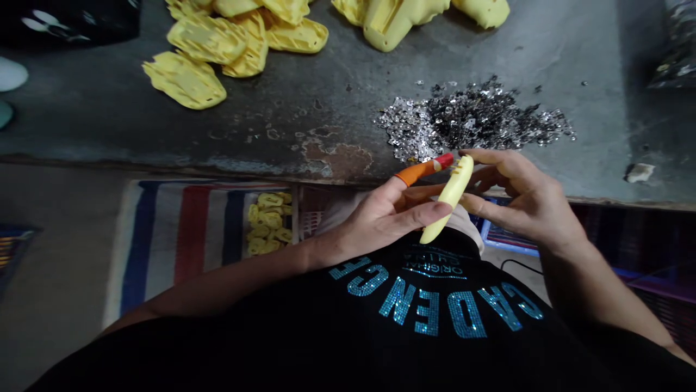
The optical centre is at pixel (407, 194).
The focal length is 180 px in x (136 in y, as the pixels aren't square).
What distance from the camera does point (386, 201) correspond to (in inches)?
6.23

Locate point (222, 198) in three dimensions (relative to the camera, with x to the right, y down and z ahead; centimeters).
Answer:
(-81.1, 2.5, 76.9)

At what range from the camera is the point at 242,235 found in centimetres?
86.6

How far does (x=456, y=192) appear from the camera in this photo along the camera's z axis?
0.152 meters

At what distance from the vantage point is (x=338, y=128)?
24.9 centimetres

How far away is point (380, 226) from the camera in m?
0.146

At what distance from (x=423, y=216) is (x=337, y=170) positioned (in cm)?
16.5

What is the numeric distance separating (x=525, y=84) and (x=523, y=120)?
0.280 ft

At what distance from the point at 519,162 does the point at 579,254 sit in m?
0.121

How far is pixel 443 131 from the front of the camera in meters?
0.244

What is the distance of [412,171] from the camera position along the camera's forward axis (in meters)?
0.167

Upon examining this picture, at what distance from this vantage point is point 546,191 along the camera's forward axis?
0.142 meters

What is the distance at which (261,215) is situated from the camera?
2.859ft

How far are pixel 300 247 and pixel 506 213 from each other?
0.641ft

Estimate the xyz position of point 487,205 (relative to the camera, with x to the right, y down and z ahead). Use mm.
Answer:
(73, 14, 163)

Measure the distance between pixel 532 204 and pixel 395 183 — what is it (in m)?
0.119

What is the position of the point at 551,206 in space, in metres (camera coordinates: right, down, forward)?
(0.117, 0.013, 0.143)
